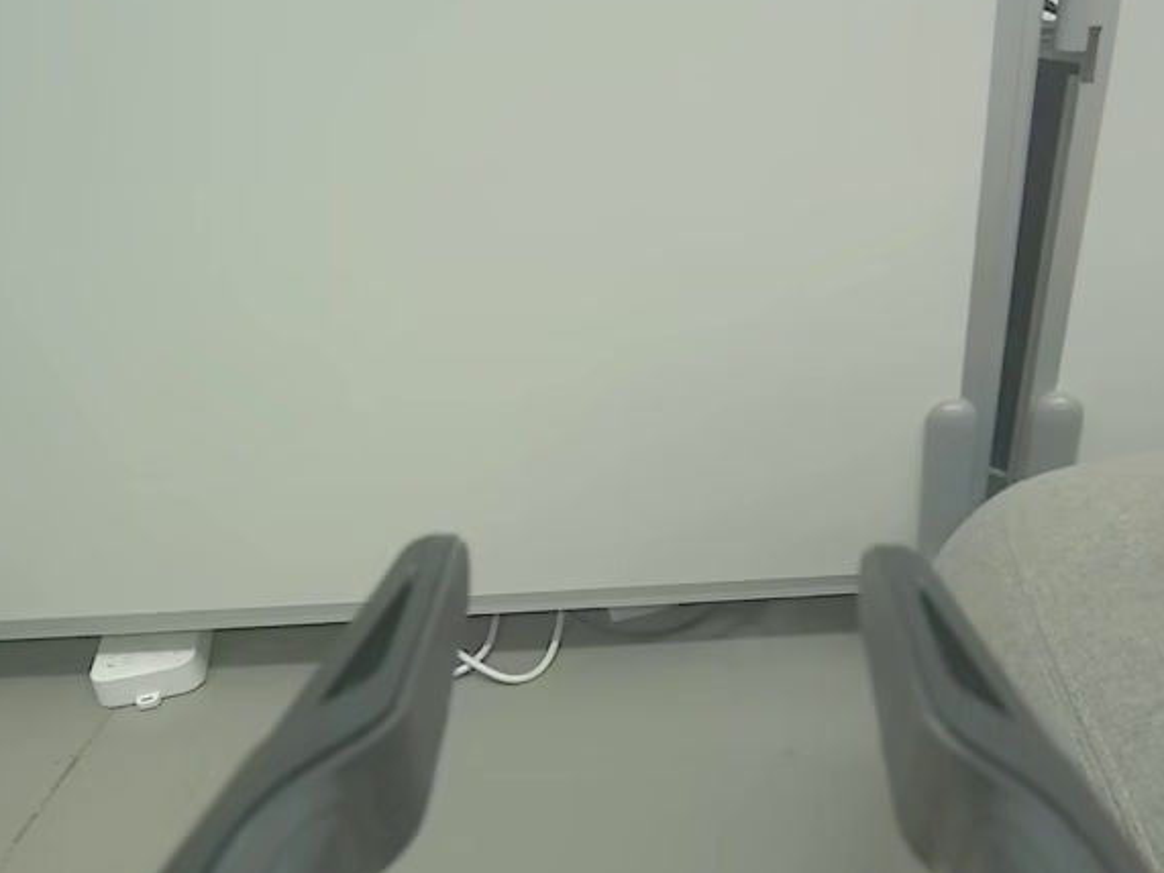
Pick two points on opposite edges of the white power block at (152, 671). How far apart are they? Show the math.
True span ≈ 10.1 cm
Opposite edges: (90, 671), (204, 671)
Span in pixels = 204 − 90 = 114 px
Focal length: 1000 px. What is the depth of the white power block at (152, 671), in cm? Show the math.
Distance = focal length × true span ÷ span in pixels = 1000 × 10.1 ÷ 114 = 88.6 cm
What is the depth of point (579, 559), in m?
0.860
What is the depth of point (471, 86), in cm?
65.4
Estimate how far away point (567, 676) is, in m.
0.904
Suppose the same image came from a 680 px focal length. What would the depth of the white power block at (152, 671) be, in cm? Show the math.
Distance = focal length × true span ÷ span in pixels = 680 × 10.1 ÷ 114 = 60.2 cm
